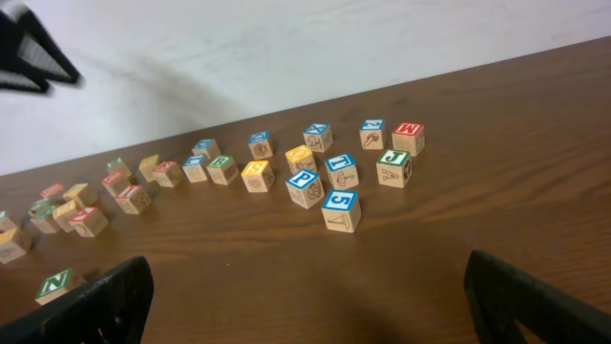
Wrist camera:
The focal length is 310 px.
With 34 cm more along my pointing direction, would I still be short of the block at pixel (x=340, y=205)?
Answer:
No.
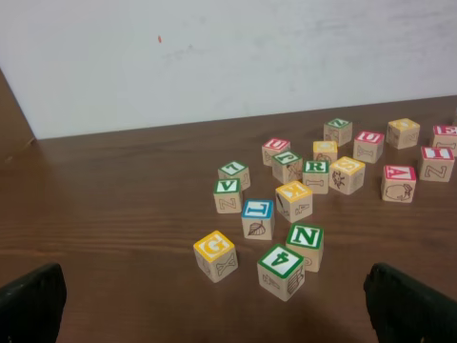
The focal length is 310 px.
With 32 cm more along my pointing direction, would I still be short of the block at pixel (x=281, y=262)?
Answer:
No.
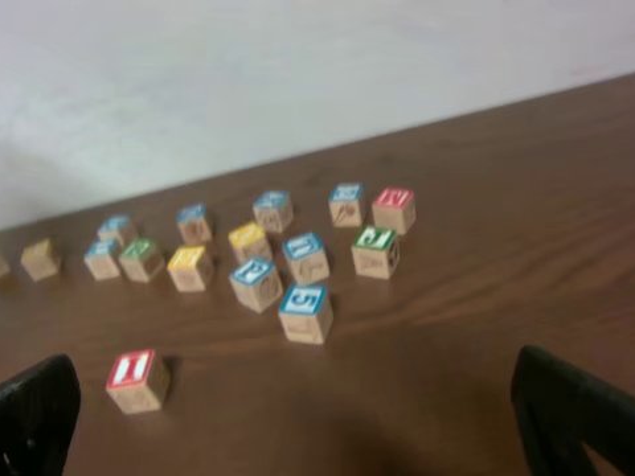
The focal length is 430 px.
With 20 cm more along my pointing direction, would I still be short of the block at pixel (x=139, y=377)?
Answer:
No.
